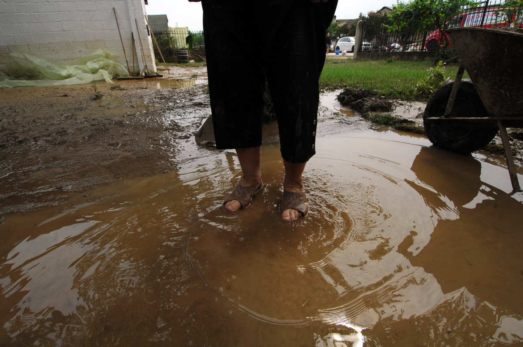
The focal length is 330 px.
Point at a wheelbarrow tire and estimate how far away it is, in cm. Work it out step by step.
Location: (459, 109)
Edges: (442, 86), (473, 151)
Size in the image = √((473 − 442)² + (151 − 86)²) = 72 px
Real size ≈ 38.1 cm
Distance = focal length × real size ÷ size in the image = 330 × 38.1 ÷ 72 = 174.6 cm
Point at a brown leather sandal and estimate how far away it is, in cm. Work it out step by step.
Location: (241, 196)
Edges: (223, 206), (262, 184)
Size in the image = √((262 − 223)² + (206 − 184)²) = 45 px
Real size ≈ 18.8 cm
Distance = focal length × real size ÷ size in the image = 330 × 18.8 ÷ 45 = 137.9 cm
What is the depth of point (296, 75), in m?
1.18
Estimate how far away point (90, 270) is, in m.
1.06
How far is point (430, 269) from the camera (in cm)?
105.3
